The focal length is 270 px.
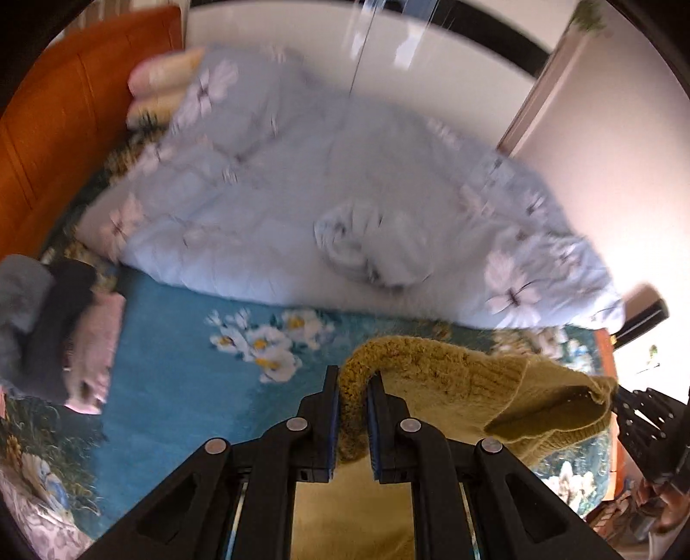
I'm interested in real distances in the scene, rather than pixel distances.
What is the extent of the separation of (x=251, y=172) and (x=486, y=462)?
754 mm

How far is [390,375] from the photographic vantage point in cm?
11.6

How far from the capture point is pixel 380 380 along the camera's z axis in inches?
4.10

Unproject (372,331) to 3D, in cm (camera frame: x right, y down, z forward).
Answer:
(5.1, 6.4, 53.2)

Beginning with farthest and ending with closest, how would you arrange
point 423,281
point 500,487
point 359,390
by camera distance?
point 423,281 > point 359,390 > point 500,487

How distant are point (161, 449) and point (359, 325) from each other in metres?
0.460

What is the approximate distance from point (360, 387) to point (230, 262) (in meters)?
0.465

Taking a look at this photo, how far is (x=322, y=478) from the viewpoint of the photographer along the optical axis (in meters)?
0.066

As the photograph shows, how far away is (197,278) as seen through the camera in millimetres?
470

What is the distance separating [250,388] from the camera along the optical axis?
429 millimetres

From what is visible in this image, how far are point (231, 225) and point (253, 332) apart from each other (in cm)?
24.2

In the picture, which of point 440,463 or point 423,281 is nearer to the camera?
point 440,463

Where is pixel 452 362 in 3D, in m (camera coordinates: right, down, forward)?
(0.051, 0.030, 0.119)

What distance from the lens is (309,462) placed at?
2.61 inches

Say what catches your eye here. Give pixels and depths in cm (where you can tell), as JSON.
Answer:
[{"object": "pale blue floral duvet", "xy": [328, 181]}, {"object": "heaped blue quilt", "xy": [345, 194]}, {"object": "wooden headboard", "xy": [65, 121]}, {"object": "teal sheet", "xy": [173, 362], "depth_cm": 41.1}]

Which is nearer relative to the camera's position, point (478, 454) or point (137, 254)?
point (478, 454)

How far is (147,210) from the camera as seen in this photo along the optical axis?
1.513ft

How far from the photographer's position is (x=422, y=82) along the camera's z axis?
101.1 centimetres
